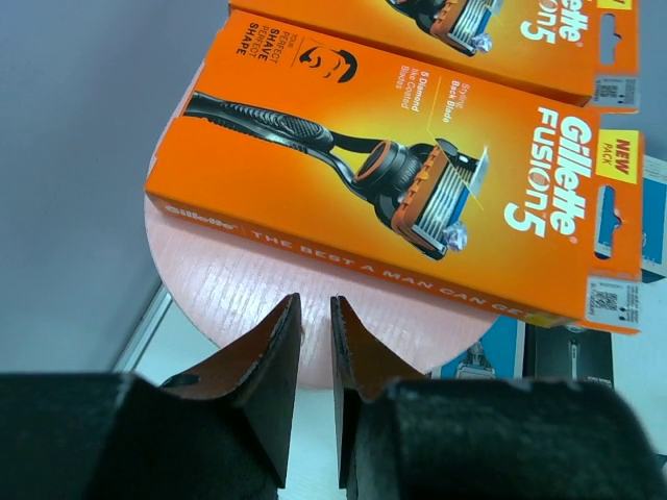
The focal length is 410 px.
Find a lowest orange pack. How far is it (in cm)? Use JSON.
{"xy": [443, 182], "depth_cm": 16.2}
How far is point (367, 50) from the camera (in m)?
0.18
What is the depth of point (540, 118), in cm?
17.7
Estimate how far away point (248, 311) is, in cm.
16.5
